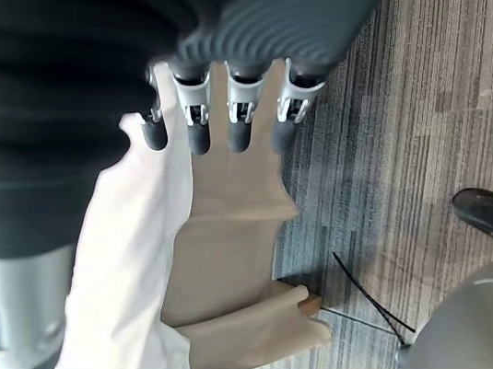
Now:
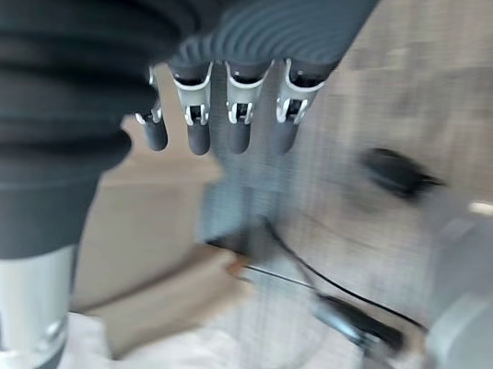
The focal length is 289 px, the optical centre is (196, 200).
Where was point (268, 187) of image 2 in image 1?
[345, 225]
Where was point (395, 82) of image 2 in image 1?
[483, 123]
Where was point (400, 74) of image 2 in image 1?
[488, 115]
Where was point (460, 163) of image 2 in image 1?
out of view
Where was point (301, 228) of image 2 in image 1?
[383, 270]
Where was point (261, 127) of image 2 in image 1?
[337, 166]
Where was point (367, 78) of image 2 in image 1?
[451, 120]
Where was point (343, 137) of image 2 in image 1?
[427, 177]
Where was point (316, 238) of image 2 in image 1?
[400, 282]
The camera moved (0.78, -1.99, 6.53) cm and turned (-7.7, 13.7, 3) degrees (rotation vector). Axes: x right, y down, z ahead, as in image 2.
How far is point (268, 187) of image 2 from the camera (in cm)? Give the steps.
In image 1: (345, 225)
Lens distortion: small
With the camera's turn undone = (345, 225) rotated by (7.7, -13.7, -3) degrees = (266, 180)
Shift in y = 180 - 187 = -7 px, too small to triangulate
Depth by eye ≈ 67.5 cm
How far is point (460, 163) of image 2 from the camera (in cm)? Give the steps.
In image 1: out of view, so can't triangulate
Depth by eye ≈ 48.3 cm
